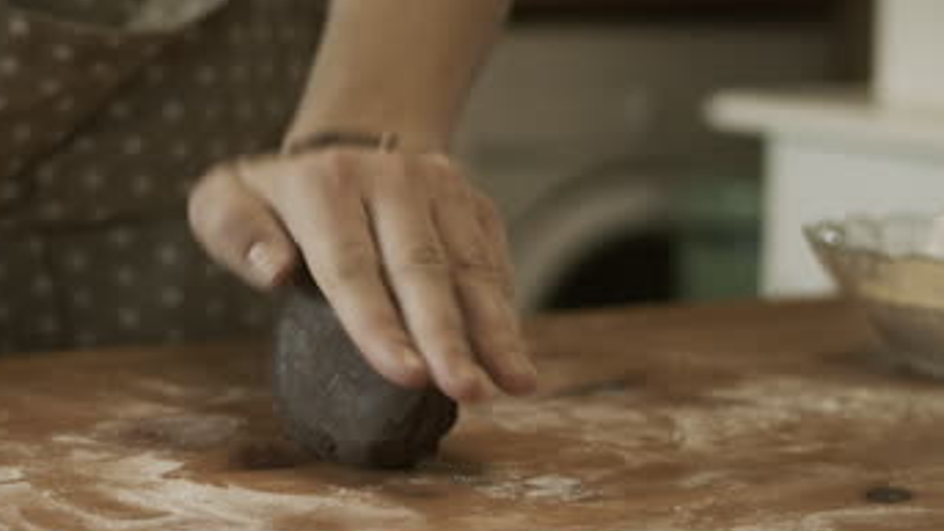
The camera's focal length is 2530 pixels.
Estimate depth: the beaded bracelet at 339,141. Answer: 1188 millimetres, roughly.
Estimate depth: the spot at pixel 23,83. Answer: 1398 millimetres, roughly.
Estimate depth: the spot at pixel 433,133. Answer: 1225 millimetres, roughly.
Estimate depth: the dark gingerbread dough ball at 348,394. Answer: 1088 millimetres, roughly.
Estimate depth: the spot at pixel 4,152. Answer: 1422 millimetres, roughly.
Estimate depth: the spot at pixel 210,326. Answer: 1528 millimetres, roughly.
